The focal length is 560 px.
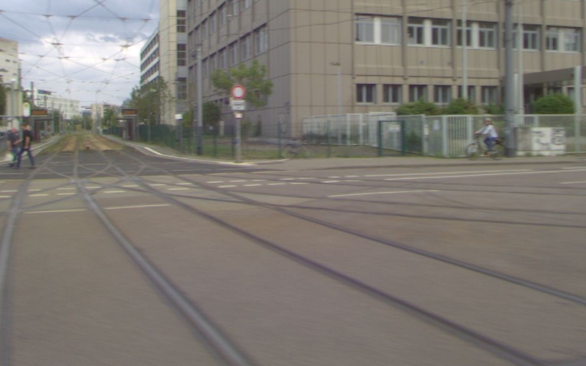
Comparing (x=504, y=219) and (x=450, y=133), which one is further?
(x=450, y=133)

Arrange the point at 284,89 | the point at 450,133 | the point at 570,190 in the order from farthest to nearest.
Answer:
1. the point at 284,89
2. the point at 450,133
3. the point at 570,190

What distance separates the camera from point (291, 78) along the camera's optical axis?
135ft

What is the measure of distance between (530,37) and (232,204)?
45830mm

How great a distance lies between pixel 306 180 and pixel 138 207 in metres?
6.61

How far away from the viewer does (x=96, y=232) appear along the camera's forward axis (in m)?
8.03

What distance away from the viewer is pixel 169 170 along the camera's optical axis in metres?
20.7

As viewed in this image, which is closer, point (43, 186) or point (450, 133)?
point (43, 186)

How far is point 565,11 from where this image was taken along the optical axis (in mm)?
50059

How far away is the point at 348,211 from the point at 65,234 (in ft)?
15.6

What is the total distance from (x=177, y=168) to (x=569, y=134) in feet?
81.7

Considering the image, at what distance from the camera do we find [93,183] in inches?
624

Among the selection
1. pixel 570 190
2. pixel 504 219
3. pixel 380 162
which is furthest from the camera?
pixel 380 162

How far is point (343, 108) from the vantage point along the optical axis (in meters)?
42.8

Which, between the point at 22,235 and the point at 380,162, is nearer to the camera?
the point at 22,235

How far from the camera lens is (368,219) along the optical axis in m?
9.18

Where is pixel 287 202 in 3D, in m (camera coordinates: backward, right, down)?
(-11.26, -0.12, 0.38)

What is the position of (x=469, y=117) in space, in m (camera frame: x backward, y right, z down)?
(-26.42, 8.27, -2.98)

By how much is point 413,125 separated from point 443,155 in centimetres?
461

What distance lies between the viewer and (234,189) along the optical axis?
13.9m

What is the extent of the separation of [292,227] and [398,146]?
23942 millimetres

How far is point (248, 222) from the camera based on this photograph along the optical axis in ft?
29.3

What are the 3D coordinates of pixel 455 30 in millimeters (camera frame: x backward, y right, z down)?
(-45772, 13360, -12117)
